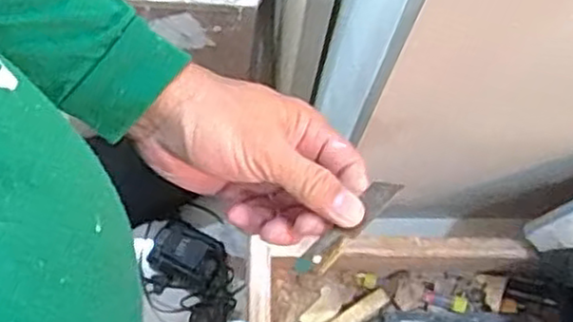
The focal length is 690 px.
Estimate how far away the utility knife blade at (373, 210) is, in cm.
38.6
